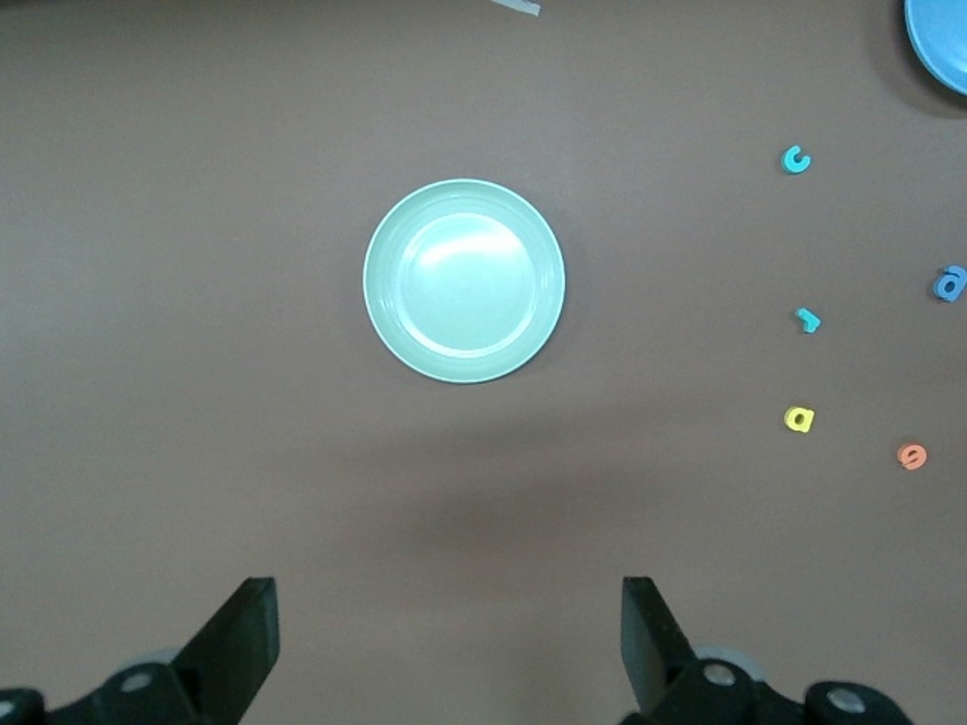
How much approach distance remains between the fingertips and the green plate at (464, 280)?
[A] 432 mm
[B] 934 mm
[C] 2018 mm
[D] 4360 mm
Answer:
A
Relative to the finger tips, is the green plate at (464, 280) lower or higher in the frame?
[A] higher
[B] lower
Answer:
A
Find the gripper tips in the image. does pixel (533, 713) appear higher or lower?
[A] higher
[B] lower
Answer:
B
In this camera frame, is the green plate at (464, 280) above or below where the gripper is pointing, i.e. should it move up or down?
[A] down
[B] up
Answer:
B
